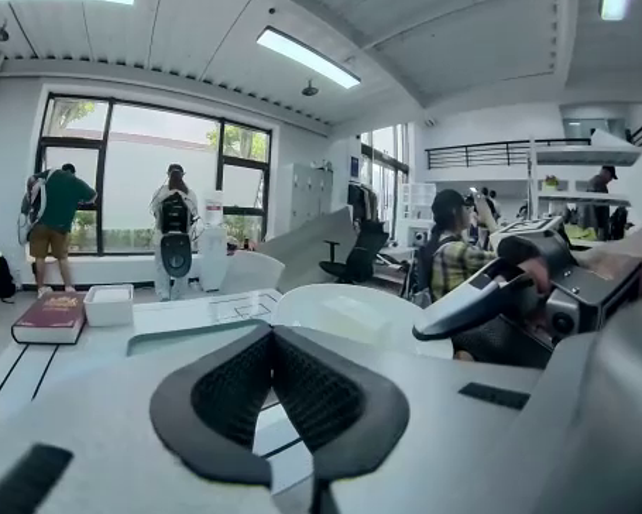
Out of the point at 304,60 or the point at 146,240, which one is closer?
the point at 304,60

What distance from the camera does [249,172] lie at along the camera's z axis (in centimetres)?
328.4

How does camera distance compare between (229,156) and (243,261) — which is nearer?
(243,261)

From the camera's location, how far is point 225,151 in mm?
2872

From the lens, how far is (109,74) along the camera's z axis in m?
1.144

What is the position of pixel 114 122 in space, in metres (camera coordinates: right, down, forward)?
(-2.681, -1.754, 1.628)

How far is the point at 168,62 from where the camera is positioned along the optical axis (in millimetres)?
1481

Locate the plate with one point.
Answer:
[347,312]

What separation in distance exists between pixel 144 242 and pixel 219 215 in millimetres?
1196

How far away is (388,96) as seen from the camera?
8.893ft

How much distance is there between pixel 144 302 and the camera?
1.861 m

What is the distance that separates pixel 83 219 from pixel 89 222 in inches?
3.43

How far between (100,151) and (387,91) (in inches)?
161.58

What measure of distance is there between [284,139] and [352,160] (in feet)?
6.250

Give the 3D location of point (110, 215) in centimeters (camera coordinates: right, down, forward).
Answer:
(-272.0, -45.8, 190.8)

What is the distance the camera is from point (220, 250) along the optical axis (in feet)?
8.346

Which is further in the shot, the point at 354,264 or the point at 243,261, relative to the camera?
the point at 354,264

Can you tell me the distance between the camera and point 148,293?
6.873ft
